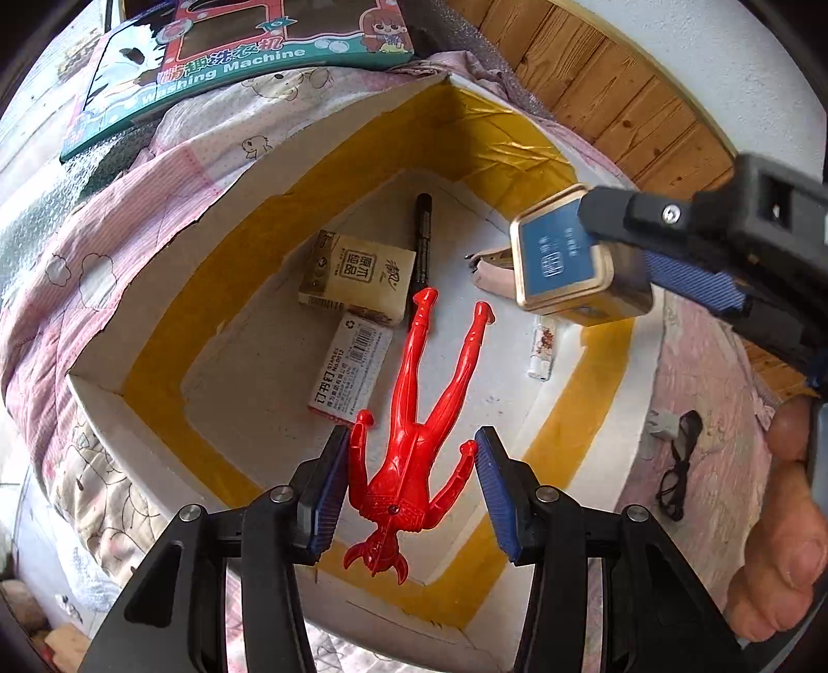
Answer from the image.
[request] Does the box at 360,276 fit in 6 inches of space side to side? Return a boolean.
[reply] true
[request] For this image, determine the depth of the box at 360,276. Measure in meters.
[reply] 0.215 meters
